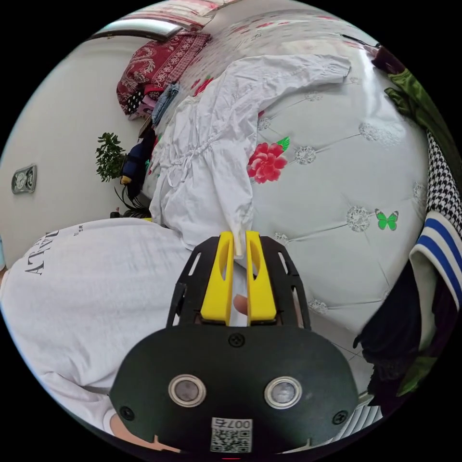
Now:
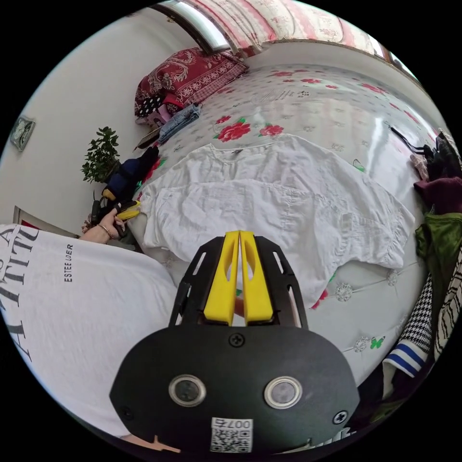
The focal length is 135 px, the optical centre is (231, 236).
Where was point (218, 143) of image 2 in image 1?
[193, 102]
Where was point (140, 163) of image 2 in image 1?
[142, 146]
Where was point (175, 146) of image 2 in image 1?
[165, 121]
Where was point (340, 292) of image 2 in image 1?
[301, 156]
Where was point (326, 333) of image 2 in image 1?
[298, 204]
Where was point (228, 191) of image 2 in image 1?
[198, 126]
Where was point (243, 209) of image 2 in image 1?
[207, 131]
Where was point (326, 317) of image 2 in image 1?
[292, 186]
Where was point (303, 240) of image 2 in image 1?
[255, 130]
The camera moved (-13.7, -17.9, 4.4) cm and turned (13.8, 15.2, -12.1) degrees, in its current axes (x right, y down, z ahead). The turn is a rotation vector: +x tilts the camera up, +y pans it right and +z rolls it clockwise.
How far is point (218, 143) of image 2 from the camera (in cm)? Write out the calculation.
Match in image 1: (193, 102)
Lens distortion: too large to triangulate
Estimated depth ≈ 53.1 cm
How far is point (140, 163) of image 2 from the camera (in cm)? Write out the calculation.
Match in image 1: (142, 146)
Lens distortion: too large to triangulate
Estimated depth ≈ 69.3 cm
